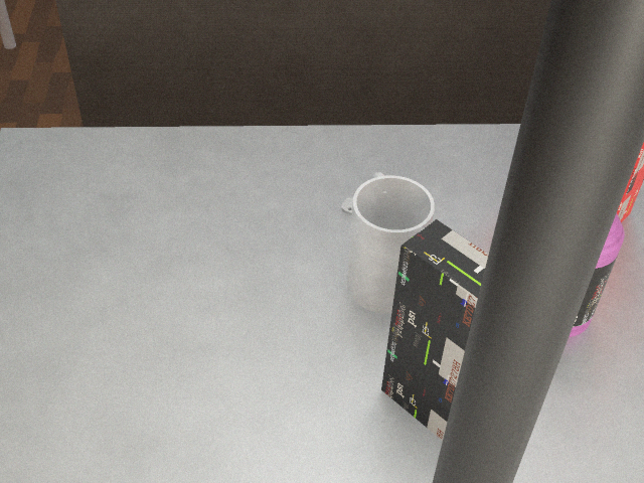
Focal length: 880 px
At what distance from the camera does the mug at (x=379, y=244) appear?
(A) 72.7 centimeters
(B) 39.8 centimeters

A

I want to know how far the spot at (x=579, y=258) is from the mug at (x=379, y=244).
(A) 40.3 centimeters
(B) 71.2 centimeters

A

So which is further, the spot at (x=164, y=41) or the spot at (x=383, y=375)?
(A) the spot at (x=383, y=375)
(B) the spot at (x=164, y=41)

B

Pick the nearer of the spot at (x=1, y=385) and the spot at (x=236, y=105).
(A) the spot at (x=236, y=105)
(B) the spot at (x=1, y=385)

B

